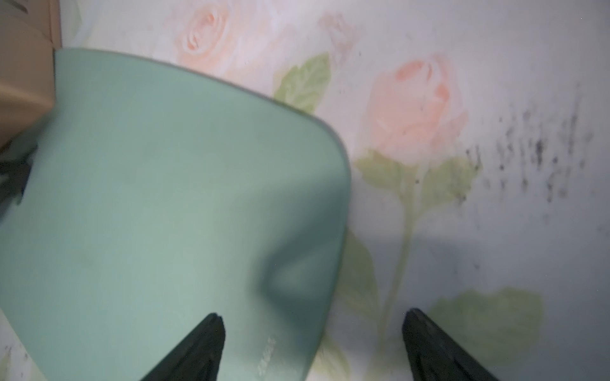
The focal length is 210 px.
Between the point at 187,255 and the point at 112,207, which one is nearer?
the point at 187,255

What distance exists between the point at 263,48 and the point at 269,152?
6.4 cm

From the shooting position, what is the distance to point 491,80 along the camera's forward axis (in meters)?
0.097

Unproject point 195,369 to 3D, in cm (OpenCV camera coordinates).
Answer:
(-3.7, 5.6, 7.3)

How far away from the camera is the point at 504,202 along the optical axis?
92 mm

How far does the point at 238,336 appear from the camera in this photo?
4.91 inches

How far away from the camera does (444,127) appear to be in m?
0.101

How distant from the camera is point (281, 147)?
126 mm

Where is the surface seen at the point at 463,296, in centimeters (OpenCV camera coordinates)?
(7.0, 4.2, 9.4)

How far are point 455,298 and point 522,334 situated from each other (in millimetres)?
25

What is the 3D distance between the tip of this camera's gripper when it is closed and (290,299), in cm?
2.4

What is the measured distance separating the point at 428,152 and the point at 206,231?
13.3 centimetres

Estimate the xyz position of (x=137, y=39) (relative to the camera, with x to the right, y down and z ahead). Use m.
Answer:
(-0.137, -0.119, 0.175)

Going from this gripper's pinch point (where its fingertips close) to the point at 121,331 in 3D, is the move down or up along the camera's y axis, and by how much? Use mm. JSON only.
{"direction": "down", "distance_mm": 40}

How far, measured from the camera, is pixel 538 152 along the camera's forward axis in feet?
0.293

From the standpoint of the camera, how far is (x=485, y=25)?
9.9 centimetres

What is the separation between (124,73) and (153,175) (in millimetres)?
91

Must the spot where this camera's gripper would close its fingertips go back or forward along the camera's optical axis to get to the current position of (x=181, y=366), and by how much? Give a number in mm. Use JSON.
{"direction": "back", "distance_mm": 29}

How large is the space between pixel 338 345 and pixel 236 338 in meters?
0.060

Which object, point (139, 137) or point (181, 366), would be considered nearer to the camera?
point (181, 366)

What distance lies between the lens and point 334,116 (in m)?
0.118

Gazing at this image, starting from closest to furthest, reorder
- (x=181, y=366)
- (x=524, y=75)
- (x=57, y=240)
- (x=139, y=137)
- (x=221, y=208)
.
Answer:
1. (x=181, y=366)
2. (x=524, y=75)
3. (x=221, y=208)
4. (x=139, y=137)
5. (x=57, y=240)

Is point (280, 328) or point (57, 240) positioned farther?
point (57, 240)

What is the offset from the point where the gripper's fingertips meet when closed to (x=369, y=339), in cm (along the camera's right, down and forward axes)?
(3.1, 1.5, 0.9)

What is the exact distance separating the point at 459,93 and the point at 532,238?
0.216 ft

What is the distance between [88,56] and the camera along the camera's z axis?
0.634 feet

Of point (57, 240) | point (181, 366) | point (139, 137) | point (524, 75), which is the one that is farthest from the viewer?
point (57, 240)
